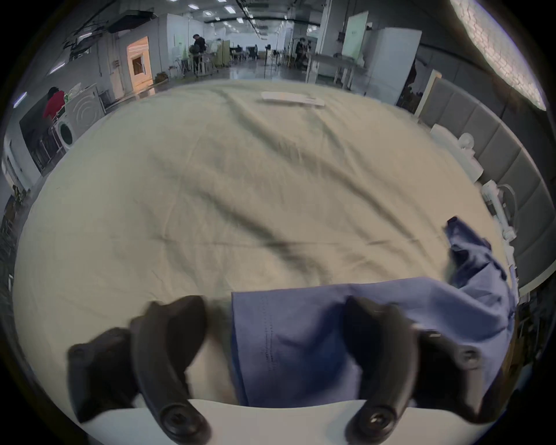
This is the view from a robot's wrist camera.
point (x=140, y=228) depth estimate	11.1 cm
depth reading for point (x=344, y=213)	13.8 cm
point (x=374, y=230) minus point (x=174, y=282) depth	3.8 cm
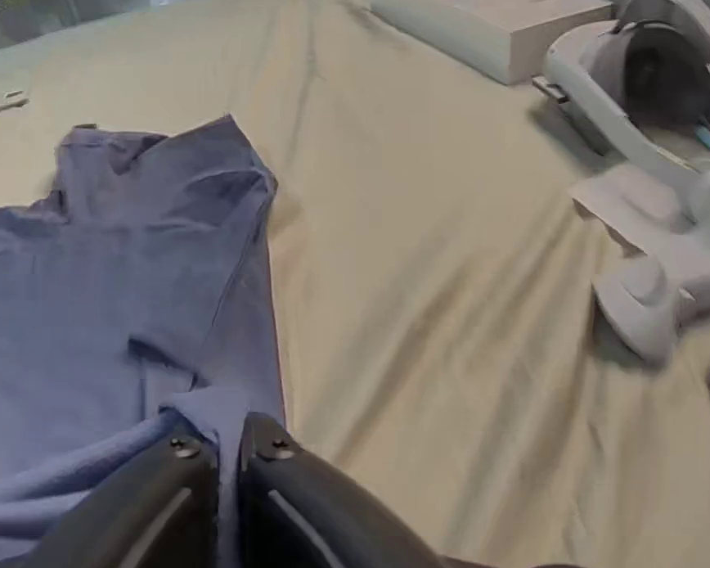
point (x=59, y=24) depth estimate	259.2 cm
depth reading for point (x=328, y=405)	24.8 cm
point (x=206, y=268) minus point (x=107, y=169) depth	-5.3 cm
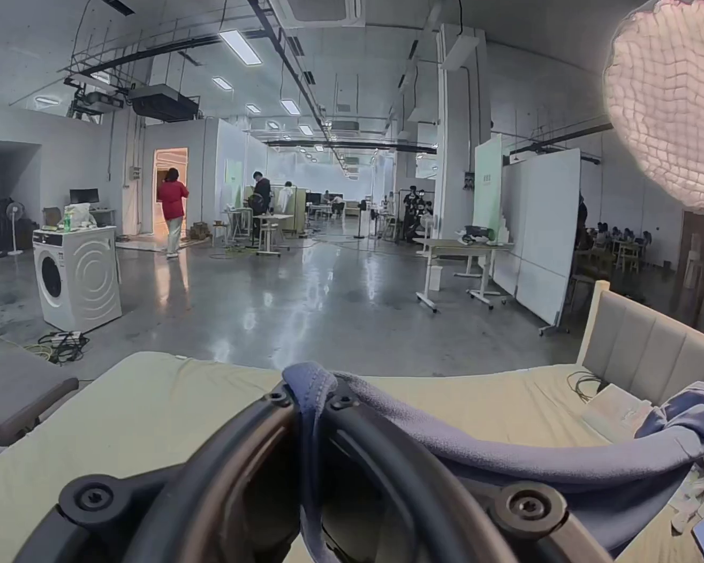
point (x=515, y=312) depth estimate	328.0 cm
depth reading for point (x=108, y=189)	552.7 cm
